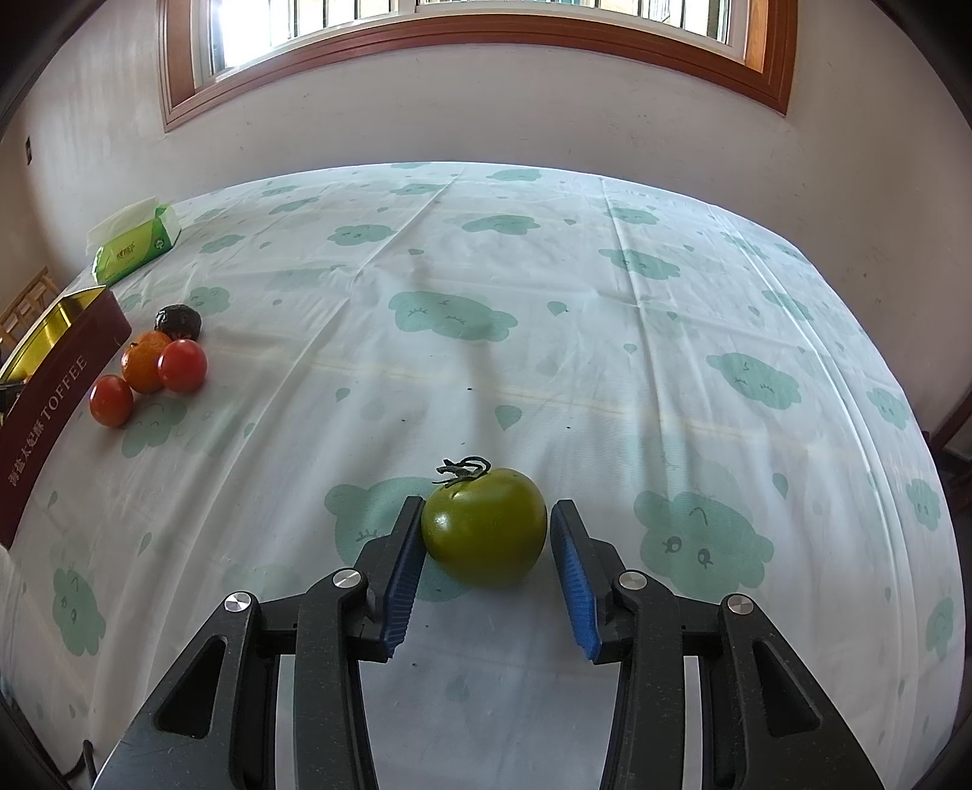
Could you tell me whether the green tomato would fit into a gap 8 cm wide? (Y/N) Y.
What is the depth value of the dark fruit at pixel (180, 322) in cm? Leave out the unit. 17.3
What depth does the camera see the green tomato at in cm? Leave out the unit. 9.6
